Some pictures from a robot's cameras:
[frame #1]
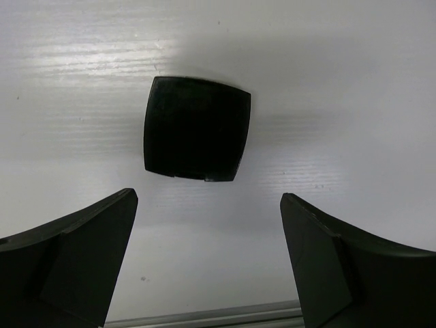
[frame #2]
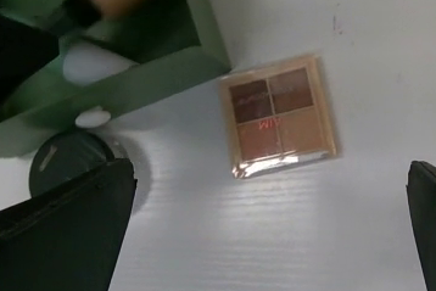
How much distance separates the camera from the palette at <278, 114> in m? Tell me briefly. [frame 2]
Depth: 0.31 metres.
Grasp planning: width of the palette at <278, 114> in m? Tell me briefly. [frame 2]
Something like 0.07 metres.
